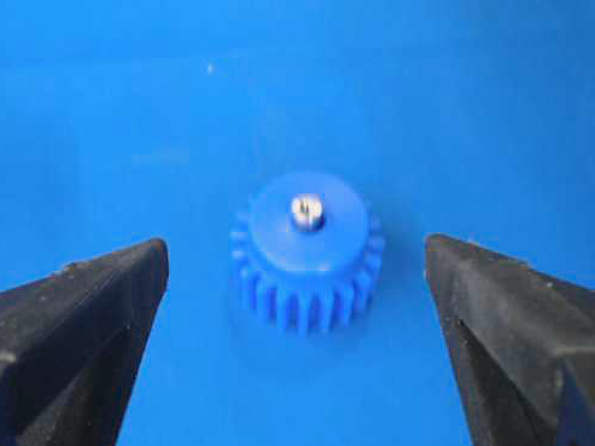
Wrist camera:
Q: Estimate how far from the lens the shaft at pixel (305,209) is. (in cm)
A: approximately 30.9 cm
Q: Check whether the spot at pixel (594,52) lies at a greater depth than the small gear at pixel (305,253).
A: yes
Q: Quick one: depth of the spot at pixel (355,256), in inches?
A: approximately 12.1 in
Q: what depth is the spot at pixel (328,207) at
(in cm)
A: approximately 31.5 cm
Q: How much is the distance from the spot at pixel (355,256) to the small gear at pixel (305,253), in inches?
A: approximately 0.8 in
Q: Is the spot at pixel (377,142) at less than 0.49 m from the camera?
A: yes
